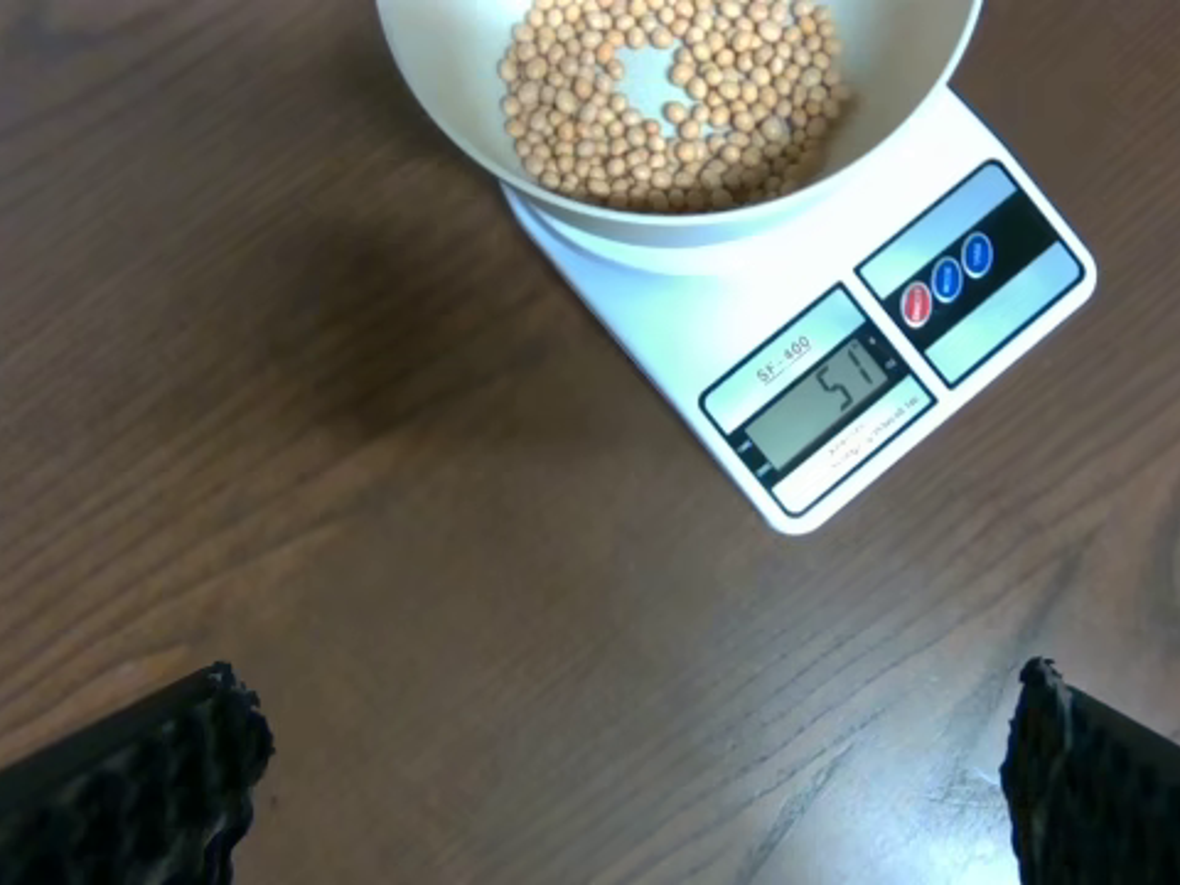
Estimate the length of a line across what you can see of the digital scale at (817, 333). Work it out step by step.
Actual size ~ 15.4 cm
Edge pixels: (645, 371), (964, 105)
Size in the image = sqrt((964 - 645)**2 + (371 - 105)**2) = 415 px
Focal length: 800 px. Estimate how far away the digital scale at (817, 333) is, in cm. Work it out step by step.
Depth = focal length * actual size / size in the image = 800 * 15.4 / 415 = 29.7 cm
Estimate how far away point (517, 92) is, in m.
0.273
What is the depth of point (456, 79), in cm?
24.8
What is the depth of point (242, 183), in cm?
32.2
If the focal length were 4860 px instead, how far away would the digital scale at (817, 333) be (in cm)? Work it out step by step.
Depth = focal length * actual size / size in the image = 4860 * 15.4 / 415 = 180.3 cm
